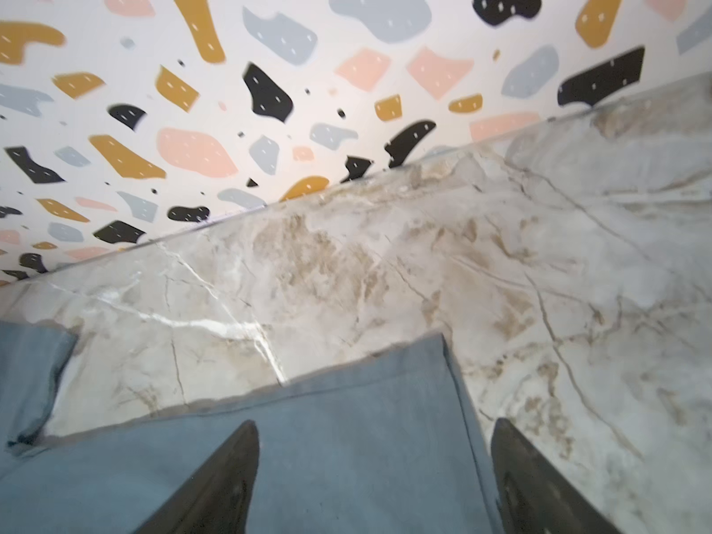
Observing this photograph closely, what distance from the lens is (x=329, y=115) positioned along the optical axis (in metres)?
0.240

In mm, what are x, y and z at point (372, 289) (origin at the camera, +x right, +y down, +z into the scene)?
(13, 15, 221)

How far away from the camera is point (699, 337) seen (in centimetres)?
14.1

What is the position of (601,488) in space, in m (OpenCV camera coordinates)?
(0.117, 0.098, 0.135)

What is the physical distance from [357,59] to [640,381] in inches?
9.63

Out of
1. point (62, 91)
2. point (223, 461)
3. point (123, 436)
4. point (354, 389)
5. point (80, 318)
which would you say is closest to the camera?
point (223, 461)

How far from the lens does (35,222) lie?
0.348 m

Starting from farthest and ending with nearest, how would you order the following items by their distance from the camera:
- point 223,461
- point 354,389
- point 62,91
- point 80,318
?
1. point 80,318
2. point 62,91
3. point 354,389
4. point 223,461

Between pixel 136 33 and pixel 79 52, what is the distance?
0.043m

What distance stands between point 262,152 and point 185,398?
200 mm

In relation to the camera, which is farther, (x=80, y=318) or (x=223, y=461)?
(x=80, y=318)

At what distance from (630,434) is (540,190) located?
142mm

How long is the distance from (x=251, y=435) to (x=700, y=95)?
0.318 meters

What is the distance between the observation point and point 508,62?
20.4 cm

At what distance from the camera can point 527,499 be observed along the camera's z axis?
0.233ft

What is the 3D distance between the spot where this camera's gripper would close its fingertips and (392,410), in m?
0.097

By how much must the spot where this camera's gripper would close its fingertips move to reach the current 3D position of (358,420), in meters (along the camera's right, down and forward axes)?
(-0.003, 0.041, 0.095)

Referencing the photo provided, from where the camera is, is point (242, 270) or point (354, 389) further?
point (242, 270)

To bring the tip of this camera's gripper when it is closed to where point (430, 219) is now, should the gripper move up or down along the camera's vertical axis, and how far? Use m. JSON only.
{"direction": "up", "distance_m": 0.083}

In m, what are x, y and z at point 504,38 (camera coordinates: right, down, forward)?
(0.099, -0.142, 0.191)

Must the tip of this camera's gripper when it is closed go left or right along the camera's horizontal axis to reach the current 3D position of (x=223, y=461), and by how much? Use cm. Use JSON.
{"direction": "left", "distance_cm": 3.8}

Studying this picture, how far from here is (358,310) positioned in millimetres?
219

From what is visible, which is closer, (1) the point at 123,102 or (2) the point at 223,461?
(2) the point at 223,461

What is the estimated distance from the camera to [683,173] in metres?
0.172

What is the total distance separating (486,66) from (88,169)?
1.137 ft

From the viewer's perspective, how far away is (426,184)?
23.9 centimetres

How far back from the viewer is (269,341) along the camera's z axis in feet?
0.779
